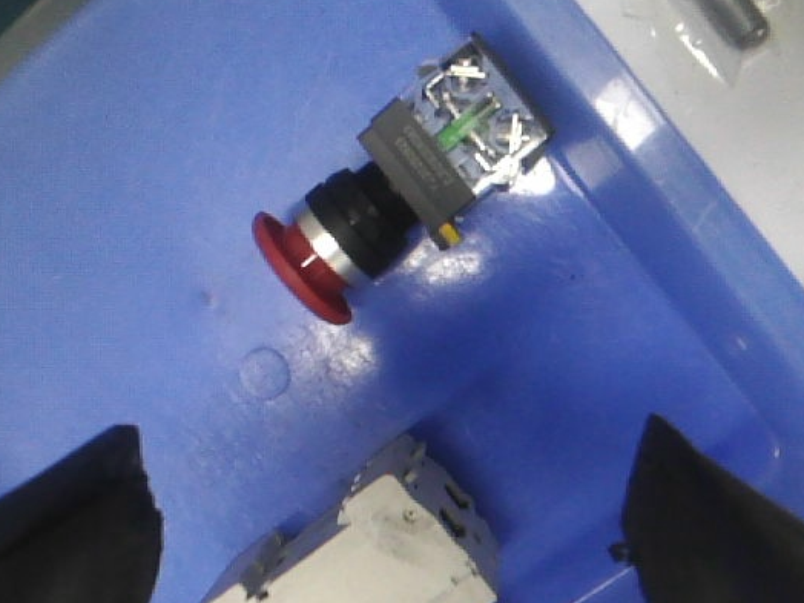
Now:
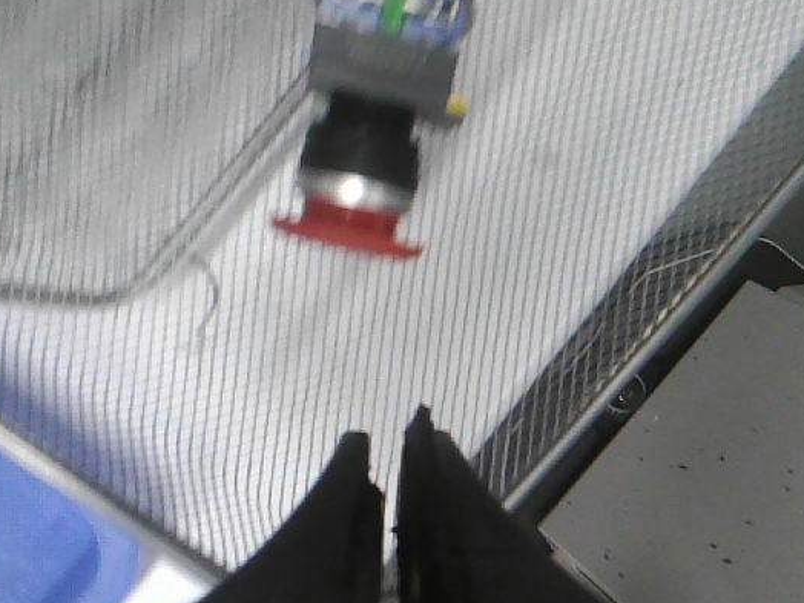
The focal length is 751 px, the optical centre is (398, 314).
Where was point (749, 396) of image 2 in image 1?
out of view
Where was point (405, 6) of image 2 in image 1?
moved
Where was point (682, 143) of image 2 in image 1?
out of view
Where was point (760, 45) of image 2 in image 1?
out of view
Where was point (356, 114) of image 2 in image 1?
moved
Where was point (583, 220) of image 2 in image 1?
out of view
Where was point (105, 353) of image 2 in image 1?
out of view
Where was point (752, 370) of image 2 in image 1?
out of view
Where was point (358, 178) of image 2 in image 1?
moved
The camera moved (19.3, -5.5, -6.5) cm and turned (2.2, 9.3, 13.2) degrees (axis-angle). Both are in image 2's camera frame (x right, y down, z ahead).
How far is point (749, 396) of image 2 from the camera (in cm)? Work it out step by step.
Same point in image 1: out of view, so can't triangulate
Depth by eye ~ 78.3 cm
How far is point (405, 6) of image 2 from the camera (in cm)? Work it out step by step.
Same point in image 1: it moved, so can't triangulate
Depth by eye ~ 16.4 cm
